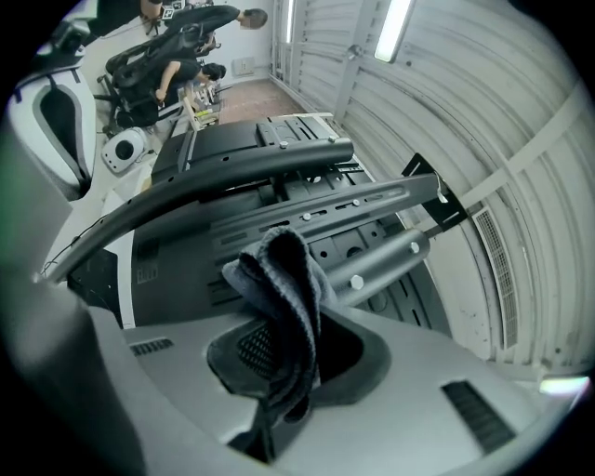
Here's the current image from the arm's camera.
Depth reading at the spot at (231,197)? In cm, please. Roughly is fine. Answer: Its depth is about 27 centimetres.
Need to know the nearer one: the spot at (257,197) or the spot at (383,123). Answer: The spot at (257,197) is closest.
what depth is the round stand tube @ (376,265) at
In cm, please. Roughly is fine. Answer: Looks like 14 centimetres.
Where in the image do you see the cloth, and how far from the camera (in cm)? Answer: (284,288), 7 centimetres
